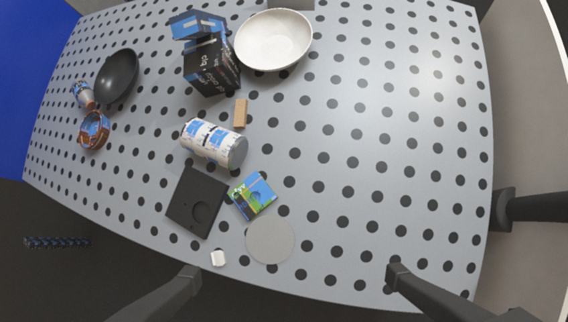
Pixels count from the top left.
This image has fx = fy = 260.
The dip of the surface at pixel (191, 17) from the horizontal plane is 37 degrees.
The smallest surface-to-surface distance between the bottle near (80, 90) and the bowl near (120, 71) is 2.5 centimeters.
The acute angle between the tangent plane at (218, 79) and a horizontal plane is 90 degrees.
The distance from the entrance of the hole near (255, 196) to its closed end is 0.6 centimeters.
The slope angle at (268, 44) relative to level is 0 degrees.
